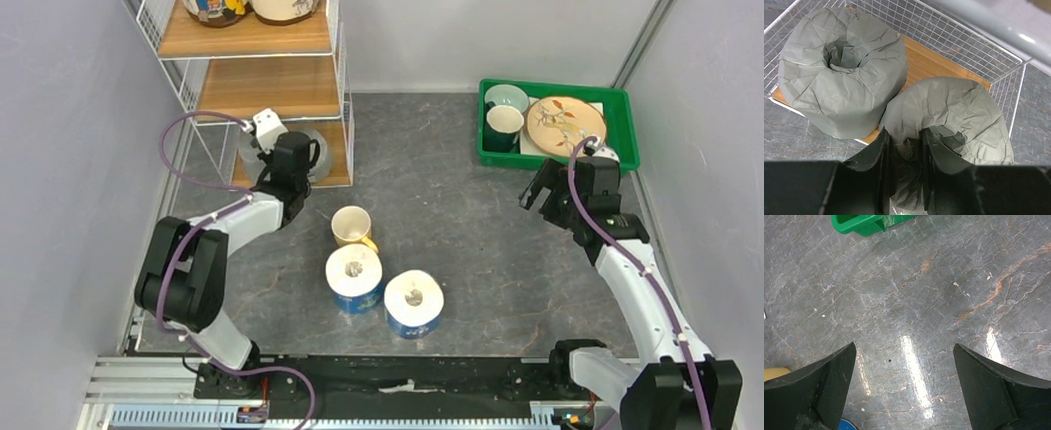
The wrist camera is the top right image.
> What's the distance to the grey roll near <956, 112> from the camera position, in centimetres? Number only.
12.8
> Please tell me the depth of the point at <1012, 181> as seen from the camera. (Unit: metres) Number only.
0.032
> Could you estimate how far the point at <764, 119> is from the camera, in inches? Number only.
9.0
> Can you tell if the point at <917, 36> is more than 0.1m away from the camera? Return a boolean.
true
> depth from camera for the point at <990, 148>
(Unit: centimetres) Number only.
13.1
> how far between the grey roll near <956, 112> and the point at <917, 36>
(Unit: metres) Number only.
0.232
